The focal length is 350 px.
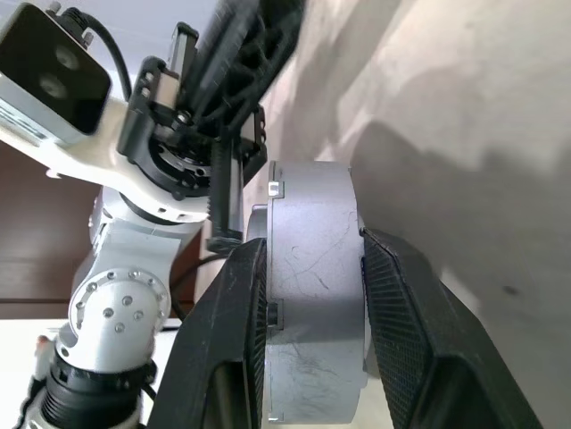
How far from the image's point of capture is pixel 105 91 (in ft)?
0.45

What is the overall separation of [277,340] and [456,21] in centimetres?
13.0

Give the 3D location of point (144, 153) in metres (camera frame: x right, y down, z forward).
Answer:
(-0.055, -0.025, 0.141)

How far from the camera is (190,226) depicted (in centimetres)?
20.2

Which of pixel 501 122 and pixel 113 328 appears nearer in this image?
pixel 501 122

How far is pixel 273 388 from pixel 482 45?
0.13m

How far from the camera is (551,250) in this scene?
0.09 metres

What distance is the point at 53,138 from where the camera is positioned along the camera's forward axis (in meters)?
0.12

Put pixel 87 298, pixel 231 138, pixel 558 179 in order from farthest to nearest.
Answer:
pixel 87 298 → pixel 231 138 → pixel 558 179

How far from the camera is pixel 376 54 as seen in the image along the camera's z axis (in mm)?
182

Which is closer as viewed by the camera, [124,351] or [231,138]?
[231,138]

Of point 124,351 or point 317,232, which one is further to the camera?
point 124,351

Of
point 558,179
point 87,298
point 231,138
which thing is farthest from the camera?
point 87,298

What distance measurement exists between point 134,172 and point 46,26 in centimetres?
5.8

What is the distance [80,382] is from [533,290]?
0.22 meters

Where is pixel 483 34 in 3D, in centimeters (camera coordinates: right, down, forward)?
(6.9, -6.1, 11.8)

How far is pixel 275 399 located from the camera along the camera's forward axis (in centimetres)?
9.5

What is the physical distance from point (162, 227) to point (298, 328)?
131 mm

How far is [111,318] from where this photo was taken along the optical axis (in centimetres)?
19.6

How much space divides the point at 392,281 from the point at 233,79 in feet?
0.27

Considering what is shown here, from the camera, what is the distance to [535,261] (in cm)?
9.0

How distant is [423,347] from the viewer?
0.06 m

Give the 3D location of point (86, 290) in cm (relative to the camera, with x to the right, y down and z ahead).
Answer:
(-10.7, 4.1, 19.1)
